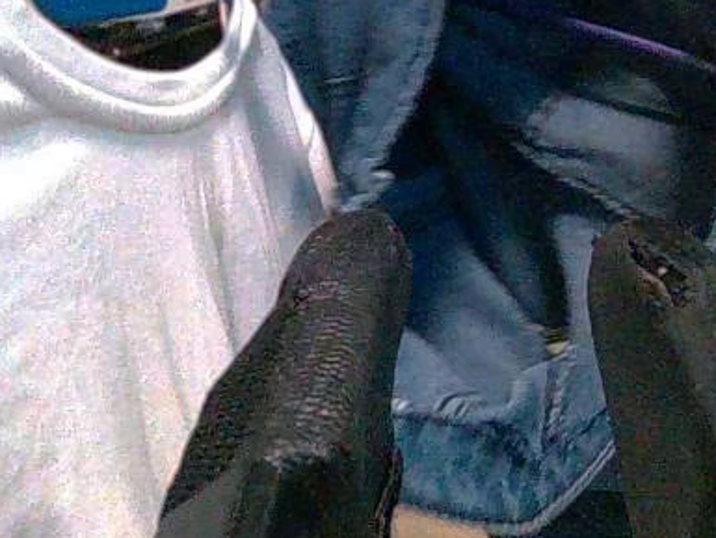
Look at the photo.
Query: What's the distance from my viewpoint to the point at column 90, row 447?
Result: 25.0 cm
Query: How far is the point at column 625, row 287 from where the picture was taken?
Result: 8.3 cm
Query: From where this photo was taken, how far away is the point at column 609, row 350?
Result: 9.1 cm
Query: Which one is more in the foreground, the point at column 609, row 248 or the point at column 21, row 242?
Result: The point at column 609, row 248
